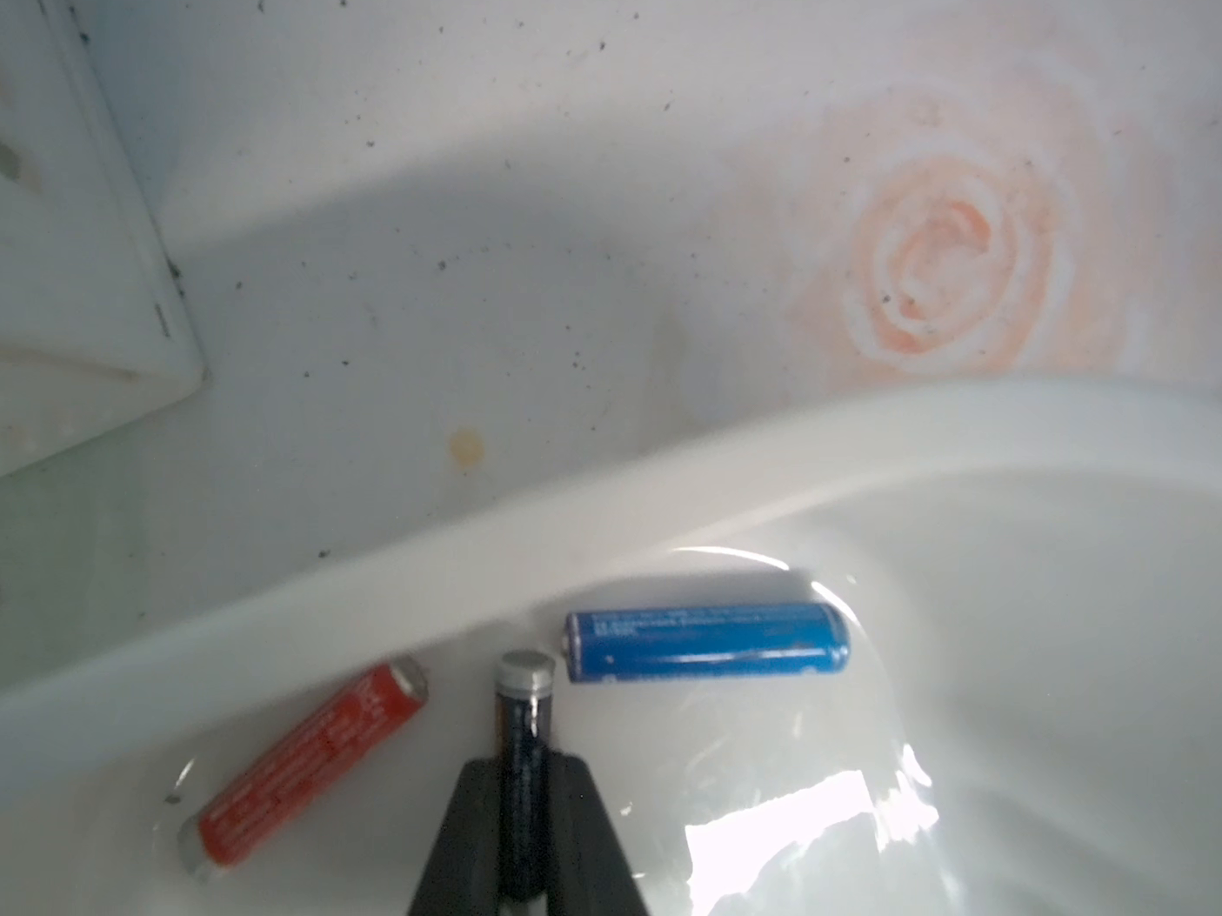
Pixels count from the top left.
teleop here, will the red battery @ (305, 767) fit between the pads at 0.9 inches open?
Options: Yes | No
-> Yes
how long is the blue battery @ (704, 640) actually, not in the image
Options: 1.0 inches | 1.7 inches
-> 1.7 inches
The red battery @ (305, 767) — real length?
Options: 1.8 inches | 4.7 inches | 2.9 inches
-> 1.8 inches
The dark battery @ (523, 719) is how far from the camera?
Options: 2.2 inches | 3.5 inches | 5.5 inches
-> 3.5 inches
